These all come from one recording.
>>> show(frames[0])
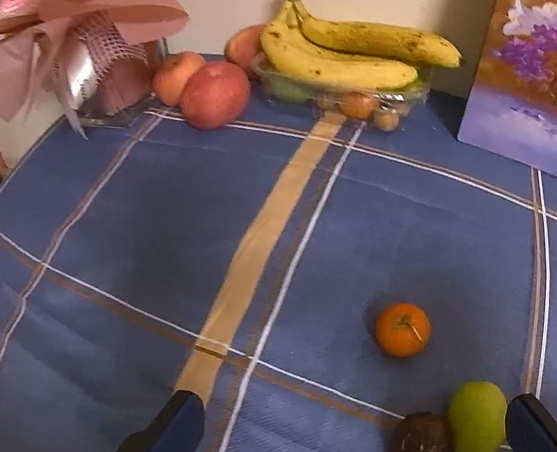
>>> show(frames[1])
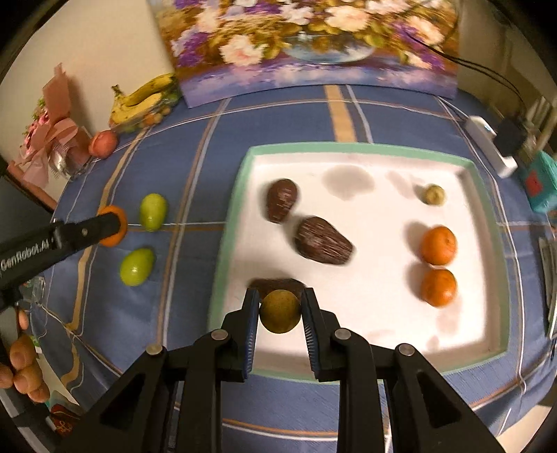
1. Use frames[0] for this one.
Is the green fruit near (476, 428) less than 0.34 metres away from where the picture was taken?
Yep
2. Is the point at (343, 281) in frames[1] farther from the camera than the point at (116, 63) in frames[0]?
Nope
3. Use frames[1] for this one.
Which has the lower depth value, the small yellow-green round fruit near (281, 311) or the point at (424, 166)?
The small yellow-green round fruit near (281, 311)
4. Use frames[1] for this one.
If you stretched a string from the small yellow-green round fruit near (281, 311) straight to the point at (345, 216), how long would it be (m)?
0.135 metres
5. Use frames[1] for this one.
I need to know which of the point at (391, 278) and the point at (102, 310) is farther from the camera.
The point at (102, 310)
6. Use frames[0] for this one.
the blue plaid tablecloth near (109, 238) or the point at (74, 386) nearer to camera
The point at (74, 386)
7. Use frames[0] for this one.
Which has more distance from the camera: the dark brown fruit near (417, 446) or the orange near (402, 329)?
The orange
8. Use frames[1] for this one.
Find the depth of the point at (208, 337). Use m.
0.074 metres
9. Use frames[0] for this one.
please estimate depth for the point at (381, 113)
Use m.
0.354 metres
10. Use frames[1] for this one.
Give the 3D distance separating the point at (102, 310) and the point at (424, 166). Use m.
0.480 metres
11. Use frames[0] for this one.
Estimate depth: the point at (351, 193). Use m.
0.308 metres
